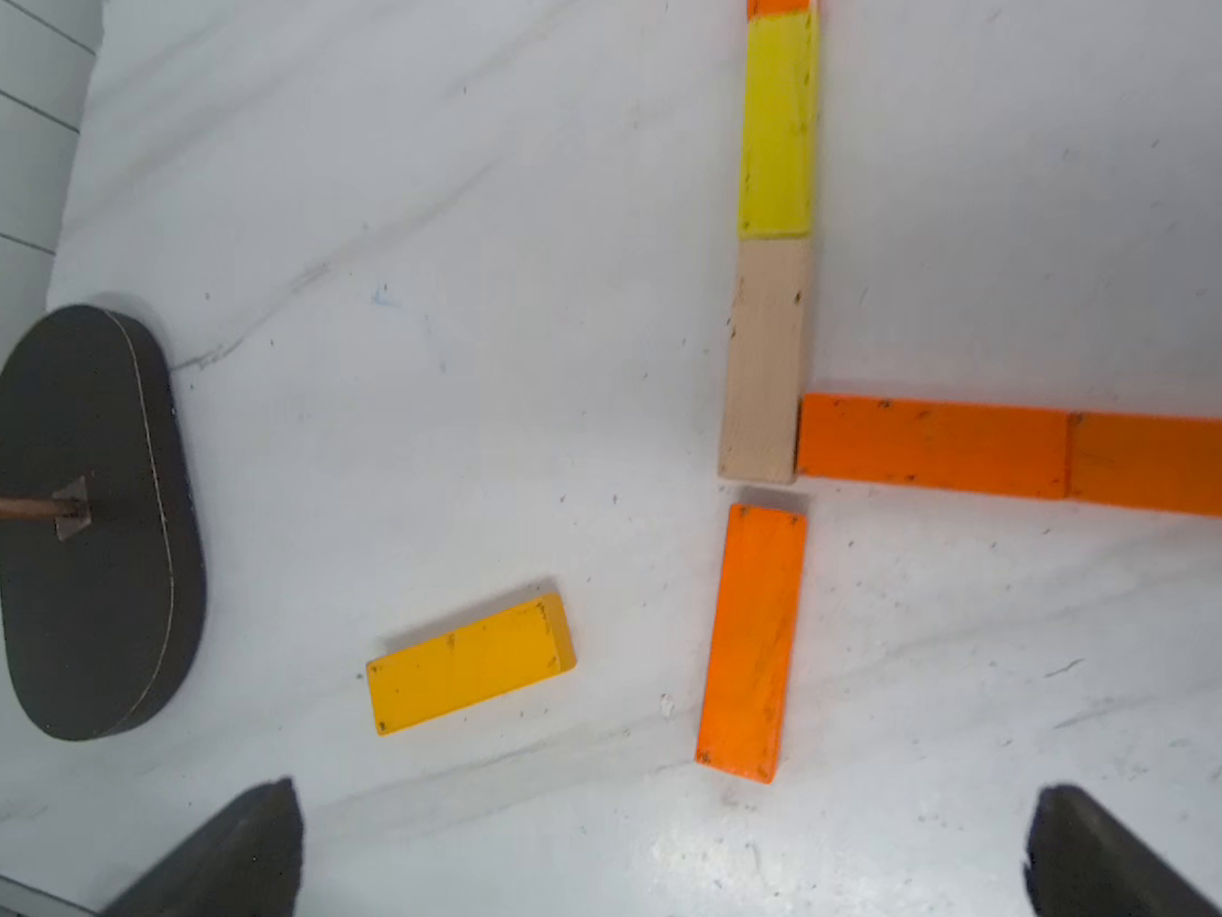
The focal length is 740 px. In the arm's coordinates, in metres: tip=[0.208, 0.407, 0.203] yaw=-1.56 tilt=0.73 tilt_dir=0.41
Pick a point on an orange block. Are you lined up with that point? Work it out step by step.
Orange block: at (751, 641)
Going straight down, the gripper lands at: (837, 656)
Gap right in the image ≈ -0.029 m
Gap up in the image ≈ 0.005 m
Image right, in the arm's axes = (cos(yaw), sin(yaw)) = (cos(-1.56), sin(-1.56)) = (0.011, -1.000)
Image up, in the arm's axes = (-sin(yaw), cos(yaw)) = (1.000, 0.011)
Move = gap right × image right + gap up × image up = -0.029 × (0.011, -1.000) + 0.005 × (1.000, 0.011) = (0.005, 0.029) m
New position = tip + move = (0.208, 0.407) + (0.005, 0.029) = (0.213, 0.436) m
Distance to move = √(0.005² + 0.029²) = 0.029 m
Lined up (within 0.02 m)? 0.029 ≥ 0.02, so no
